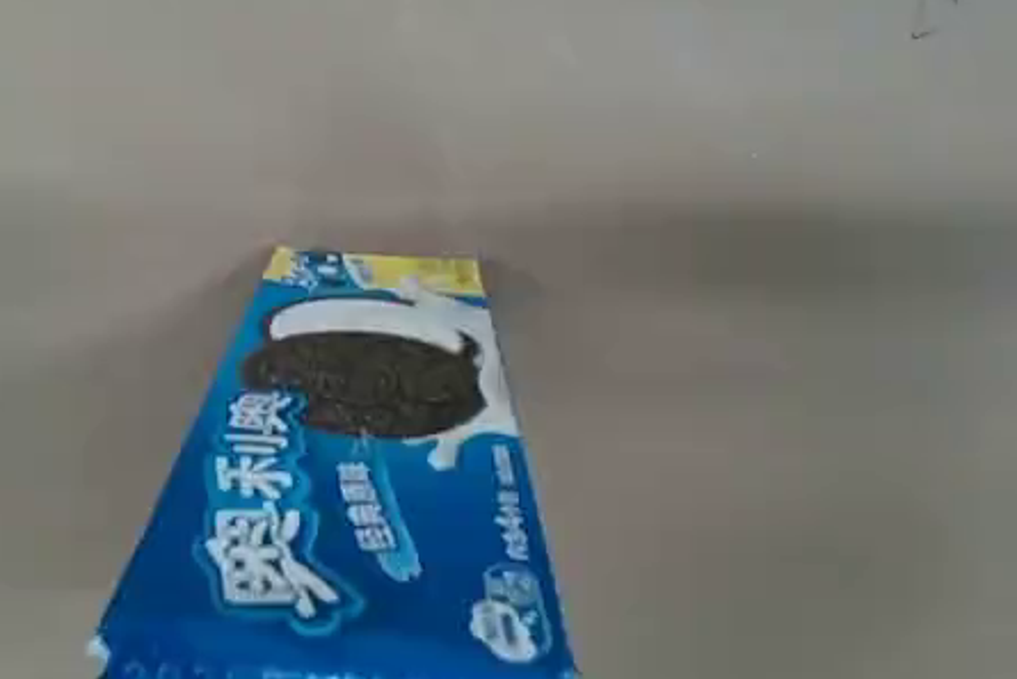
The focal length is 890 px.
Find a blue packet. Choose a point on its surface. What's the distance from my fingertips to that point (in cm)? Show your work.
Where the fingertips would meet: at (357, 643), depth ≈ 15.6 cm
Blue packet: at (341, 675), depth ≈ 9.7 cm
Forward = object depth − fingertip depth = 9.7 − 15.6 = -5.9 cm
Right of the fingertips ≈ 0.1 cm
Down from the fingertips ≈ -1.6 cm
Distance = √(forward² + right² + down²) = √((-5.9)² + 0.1² + (-1.6)²) = 6.1 cm
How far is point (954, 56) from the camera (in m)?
0.291
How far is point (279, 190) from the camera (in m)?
0.262
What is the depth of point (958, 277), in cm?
31.3
